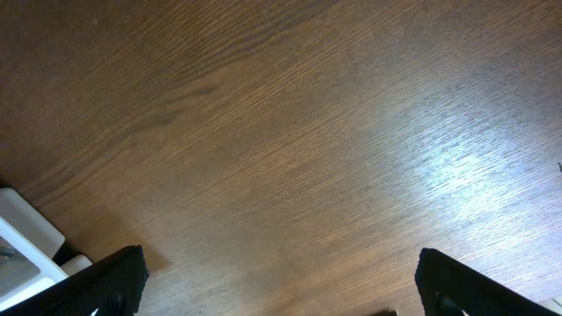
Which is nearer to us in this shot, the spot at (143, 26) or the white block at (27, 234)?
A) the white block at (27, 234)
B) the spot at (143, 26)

B

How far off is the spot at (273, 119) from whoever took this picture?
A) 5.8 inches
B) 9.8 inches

B

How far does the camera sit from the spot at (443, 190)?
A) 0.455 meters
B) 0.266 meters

B

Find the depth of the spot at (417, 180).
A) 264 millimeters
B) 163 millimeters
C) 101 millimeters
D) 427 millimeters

A

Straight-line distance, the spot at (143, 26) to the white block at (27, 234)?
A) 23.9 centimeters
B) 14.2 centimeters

A

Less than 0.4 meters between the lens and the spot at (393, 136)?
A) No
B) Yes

B

